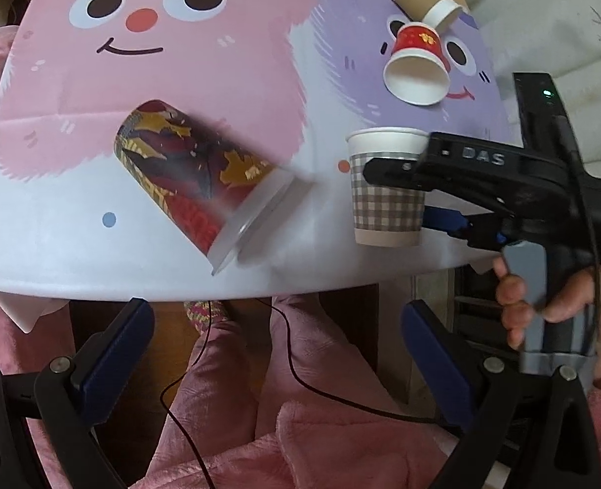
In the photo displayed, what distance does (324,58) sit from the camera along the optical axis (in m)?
0.28

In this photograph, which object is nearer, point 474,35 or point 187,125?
point 187,125

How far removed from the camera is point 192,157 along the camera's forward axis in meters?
0.17

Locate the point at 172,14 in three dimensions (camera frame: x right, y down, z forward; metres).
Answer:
(-0.131, -0.238, 0.229)

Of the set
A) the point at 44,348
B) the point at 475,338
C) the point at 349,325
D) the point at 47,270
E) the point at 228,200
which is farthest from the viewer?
the point at 349,325

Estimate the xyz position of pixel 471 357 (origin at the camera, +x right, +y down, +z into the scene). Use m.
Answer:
(0.055, 0.038, 0.082)

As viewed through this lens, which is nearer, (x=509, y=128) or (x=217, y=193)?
(x=217, y=193)

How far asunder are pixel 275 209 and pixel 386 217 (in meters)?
0.11

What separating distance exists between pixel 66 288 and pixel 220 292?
14.5cm

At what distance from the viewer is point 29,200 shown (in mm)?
196

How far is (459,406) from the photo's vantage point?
0.07 m

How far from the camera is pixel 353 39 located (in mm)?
293

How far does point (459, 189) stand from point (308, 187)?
142 mm

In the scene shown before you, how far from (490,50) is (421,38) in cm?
25.6

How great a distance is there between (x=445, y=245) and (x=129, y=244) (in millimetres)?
332

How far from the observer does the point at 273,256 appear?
0.27 m

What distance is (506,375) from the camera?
0.232ft

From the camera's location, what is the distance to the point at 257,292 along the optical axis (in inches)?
10.45

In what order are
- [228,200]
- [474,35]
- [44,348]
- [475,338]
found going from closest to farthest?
[228,200]
[474,35]
[44,348]
[475,338]

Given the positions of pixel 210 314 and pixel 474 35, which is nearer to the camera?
pixel 474 35

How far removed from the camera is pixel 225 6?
24.6 cm

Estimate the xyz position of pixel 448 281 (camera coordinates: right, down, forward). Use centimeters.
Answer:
(42.7, 11.4, 80.2)

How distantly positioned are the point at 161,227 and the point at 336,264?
0.533ft
